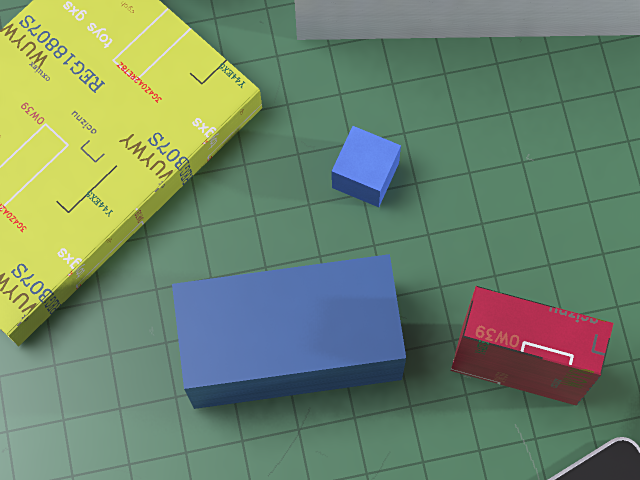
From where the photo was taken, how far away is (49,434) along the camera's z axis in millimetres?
850

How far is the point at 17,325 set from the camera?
840 mm

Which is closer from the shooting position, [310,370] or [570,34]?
[310,370]

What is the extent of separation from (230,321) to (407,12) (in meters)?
0.21

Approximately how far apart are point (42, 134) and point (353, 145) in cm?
17.6

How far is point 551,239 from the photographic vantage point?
0.88m

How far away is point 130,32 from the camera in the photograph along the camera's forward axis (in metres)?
0.89

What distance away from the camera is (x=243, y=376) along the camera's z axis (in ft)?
2.62

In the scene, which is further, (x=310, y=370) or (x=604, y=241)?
(x=604, y=241)

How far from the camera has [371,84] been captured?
90.8cm

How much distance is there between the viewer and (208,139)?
87.0 cm

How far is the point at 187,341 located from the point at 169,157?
0.12 m

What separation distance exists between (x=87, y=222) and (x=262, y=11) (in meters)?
0.17

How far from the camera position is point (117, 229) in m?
0.86

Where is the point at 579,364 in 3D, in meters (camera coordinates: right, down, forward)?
(0.130, 0.062, 0.772)

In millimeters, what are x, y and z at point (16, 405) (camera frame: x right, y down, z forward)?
(-169, 92, 855)

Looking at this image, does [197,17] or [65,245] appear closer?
[65,245]
